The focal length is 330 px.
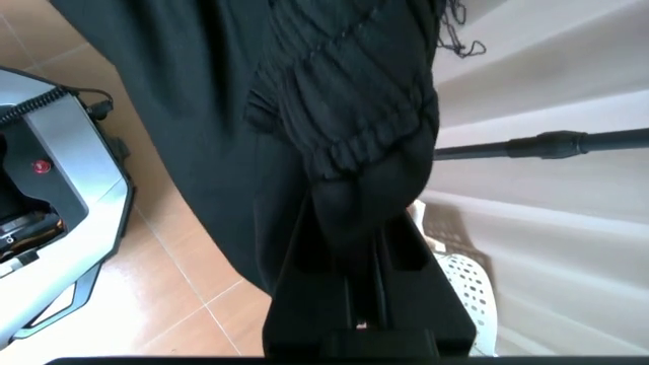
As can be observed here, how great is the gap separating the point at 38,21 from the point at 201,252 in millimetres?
779

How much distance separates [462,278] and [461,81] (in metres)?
0.617

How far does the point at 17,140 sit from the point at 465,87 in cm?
100.5

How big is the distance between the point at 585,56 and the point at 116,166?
930 millimetres

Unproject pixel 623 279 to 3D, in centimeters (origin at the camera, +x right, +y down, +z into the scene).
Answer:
(62.0, 19.7, 66.1)

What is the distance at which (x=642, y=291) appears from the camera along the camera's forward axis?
63.8cm

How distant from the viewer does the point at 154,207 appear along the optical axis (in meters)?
1.003

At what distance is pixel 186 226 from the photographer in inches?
40.74

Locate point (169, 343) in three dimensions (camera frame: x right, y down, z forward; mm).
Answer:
(-493, 516, 1042)

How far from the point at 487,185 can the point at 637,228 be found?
0.354 m

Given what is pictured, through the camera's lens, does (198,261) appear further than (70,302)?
Yes

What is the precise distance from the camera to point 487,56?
69.0 centimetres

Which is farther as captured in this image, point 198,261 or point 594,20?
point 198,261

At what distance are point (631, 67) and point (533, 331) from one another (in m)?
0.847

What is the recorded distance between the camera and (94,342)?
0.974 metres

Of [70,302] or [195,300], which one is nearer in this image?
[70,302]

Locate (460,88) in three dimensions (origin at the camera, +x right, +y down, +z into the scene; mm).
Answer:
(351, -241, 821)

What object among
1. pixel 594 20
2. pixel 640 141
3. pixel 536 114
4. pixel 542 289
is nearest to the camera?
pixel 640 141

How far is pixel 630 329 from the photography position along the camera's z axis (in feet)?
2.296

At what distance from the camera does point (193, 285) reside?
41.49 inches

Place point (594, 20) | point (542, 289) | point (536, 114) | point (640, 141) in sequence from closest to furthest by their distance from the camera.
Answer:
point (640, 141) → point (594, 20) → point (536, 114) → point (542, 289)

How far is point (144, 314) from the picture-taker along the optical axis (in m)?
1.013

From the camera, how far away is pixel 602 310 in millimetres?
742
